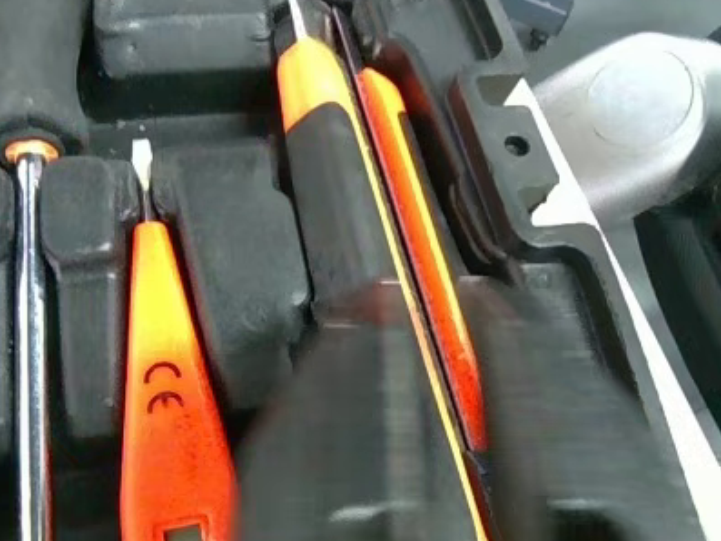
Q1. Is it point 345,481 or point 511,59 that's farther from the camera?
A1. Point 511,59

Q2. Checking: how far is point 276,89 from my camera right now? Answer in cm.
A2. 15.4 centimeters

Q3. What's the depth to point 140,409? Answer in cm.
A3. 10.9 centimeters

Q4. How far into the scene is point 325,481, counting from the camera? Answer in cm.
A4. 6.5 centimeters

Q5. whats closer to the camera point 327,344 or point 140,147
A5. Point 327,344

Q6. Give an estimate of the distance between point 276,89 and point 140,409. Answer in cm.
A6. 7.7 centimeters

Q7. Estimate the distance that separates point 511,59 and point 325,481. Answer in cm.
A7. 10.9 centimeters

